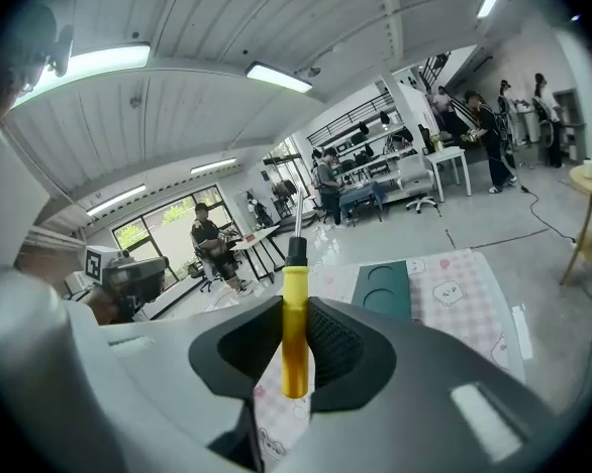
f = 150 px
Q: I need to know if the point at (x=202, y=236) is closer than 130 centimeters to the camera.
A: no
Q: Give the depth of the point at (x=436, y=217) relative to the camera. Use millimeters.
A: 1686 millimeters
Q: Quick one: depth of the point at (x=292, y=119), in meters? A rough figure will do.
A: 3.25 meters
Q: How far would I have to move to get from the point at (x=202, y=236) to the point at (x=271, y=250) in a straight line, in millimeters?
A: 1753 millimeters
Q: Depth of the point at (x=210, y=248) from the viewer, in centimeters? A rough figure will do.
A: 221 centimeters
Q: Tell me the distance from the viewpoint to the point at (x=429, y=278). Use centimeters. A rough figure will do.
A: 37 centimeters
